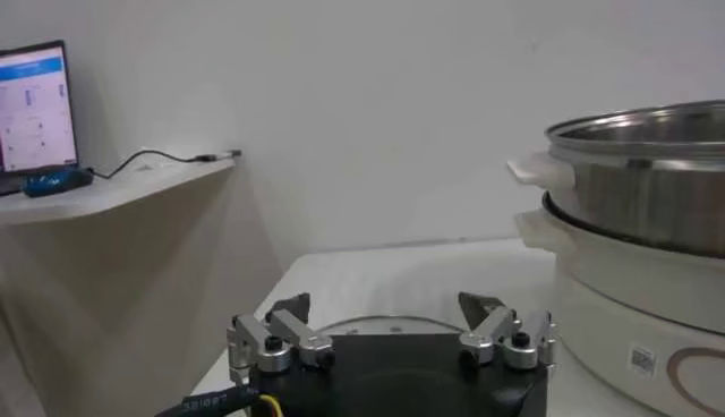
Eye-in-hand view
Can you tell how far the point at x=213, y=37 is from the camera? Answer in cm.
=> 66.6
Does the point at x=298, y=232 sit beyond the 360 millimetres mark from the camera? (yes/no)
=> Yes.
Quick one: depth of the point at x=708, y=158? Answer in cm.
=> 22.3
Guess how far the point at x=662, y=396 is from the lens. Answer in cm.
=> 27.2
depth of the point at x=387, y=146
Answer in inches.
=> 26.7
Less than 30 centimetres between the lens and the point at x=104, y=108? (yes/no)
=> No.
